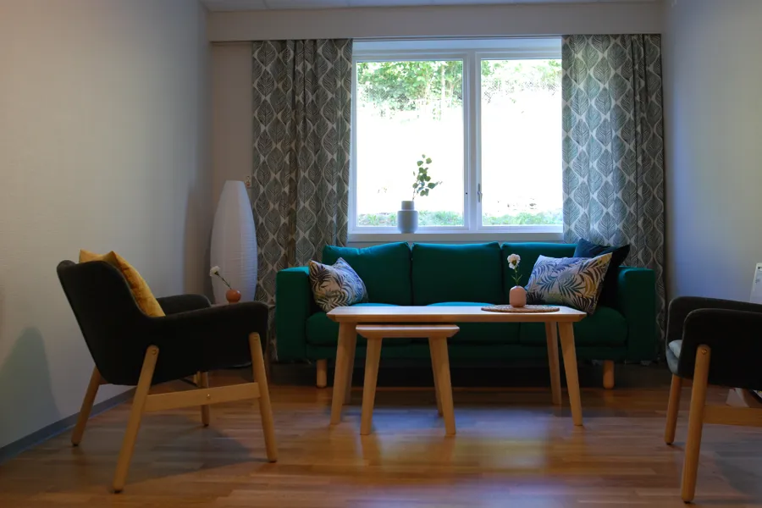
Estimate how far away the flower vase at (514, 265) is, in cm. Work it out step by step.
Edges: (516, 253), (518, 307)
True size ≈ 27.1 cm
Apparent size = sqrt((518 - 516)^2 + (307 - 253)^2) = 54 px
Focal length ≈ 630 px
Depth = focal length * true size / apparent size = 630 * 27.1 / 54 = 316.2 cm
